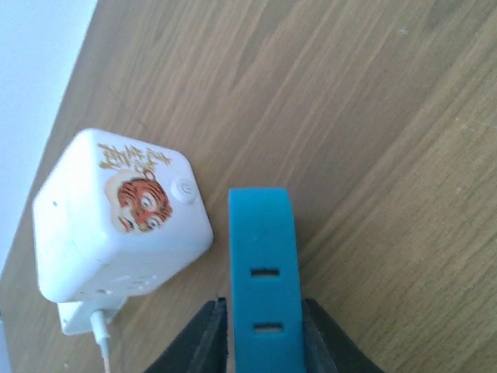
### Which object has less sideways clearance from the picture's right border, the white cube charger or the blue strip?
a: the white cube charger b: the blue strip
b: the blue strip

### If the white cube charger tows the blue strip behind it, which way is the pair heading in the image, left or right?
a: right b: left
b: left

